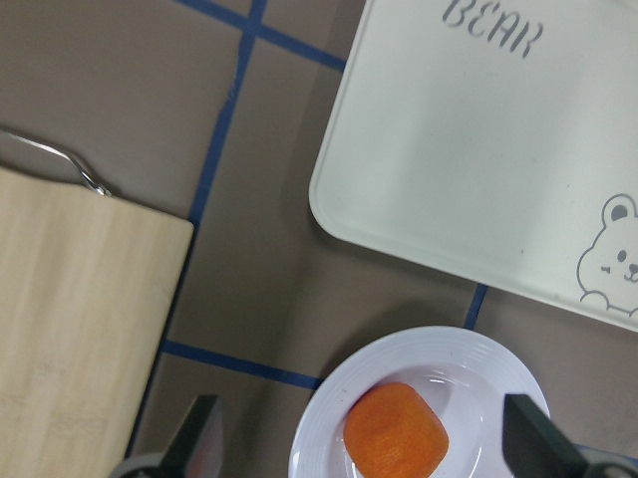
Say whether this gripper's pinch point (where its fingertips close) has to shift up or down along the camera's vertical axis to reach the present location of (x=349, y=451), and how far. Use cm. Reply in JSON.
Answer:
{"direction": "down", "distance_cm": 9.9}

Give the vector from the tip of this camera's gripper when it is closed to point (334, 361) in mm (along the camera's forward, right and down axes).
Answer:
(215, -2, 41)

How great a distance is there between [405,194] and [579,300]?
19.2cm

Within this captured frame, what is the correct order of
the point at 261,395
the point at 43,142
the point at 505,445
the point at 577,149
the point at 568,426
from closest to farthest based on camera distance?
the point at 505,445 → the point at 43,142 → the point at 261,395 → the point at 577,149 → the point at 568,426

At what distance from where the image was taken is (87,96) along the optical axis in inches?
12.50

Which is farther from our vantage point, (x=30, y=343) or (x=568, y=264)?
(x=568, y=264)

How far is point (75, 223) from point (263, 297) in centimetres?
14.2

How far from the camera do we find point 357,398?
0.352 meters

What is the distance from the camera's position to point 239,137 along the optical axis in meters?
0.341

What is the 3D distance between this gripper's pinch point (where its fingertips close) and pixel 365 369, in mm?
192

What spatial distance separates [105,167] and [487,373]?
330 mm

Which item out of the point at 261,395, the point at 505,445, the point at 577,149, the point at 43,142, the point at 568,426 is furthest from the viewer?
the point at 568,426

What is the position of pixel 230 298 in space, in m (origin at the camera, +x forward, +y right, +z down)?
(0.353, -0.069, 0.044)

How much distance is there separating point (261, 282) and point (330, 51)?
0.182 metres

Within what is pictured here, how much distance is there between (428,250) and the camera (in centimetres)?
37.7

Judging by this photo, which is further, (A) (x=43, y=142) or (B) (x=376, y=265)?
(B) (x=376, y=265)

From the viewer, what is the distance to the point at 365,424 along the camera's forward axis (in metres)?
0.336

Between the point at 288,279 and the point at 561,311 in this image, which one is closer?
the point at 288,279

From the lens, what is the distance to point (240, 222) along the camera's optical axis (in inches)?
13.69

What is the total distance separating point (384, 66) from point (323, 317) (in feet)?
0.657

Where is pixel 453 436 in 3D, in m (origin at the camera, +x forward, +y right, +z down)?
(0.395, 0.112, 0.168)

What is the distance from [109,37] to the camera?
31.6cm

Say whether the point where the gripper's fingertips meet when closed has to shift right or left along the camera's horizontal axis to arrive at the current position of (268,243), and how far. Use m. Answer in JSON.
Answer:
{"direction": "left", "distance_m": 0.053}

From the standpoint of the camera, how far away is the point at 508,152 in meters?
0.382

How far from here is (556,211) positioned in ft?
1.303

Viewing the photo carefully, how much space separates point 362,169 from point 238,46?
0.417 feet

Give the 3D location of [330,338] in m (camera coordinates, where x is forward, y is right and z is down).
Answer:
(0.372, 0.007, 0.078)
